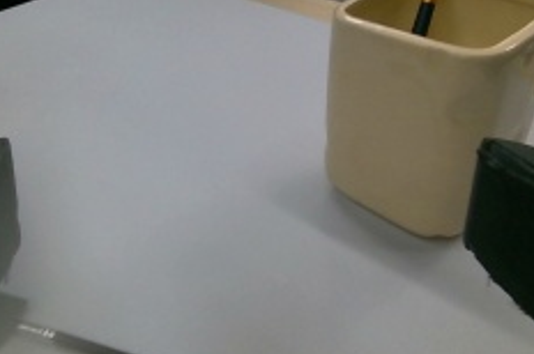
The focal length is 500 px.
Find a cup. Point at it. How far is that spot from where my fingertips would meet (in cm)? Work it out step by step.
Where the fingertips would meet: pixel (236, 163), depth ~ 11.2 cm
Cup: pixel (433, 97), depth ~ 20.9 cm
Ahead = object depth - fingertip depth = 20.9 - 11.2 = 9.7 cm
Right of the fingertips ~ 9.1 cm
Down from the fingertips ~ -2.0 cm
Straight-line distance = sqrt(ahead**2 + right**2 + down**2) = sqrt(9.7**2 + 9.1**2 + (-2.0)**2) = 13.4 cm
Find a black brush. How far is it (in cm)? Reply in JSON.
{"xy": [88, 345], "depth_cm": 22.5}
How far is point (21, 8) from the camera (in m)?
0.62
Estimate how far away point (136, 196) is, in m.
0.31
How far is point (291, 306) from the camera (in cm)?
23.3
